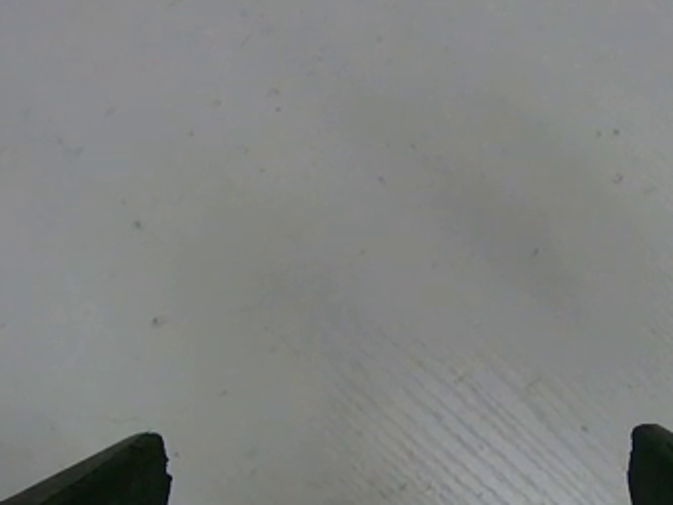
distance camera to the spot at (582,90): 30.1 centimeters
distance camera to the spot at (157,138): 29.3 centimeters
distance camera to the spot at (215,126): 29.5 centimeters
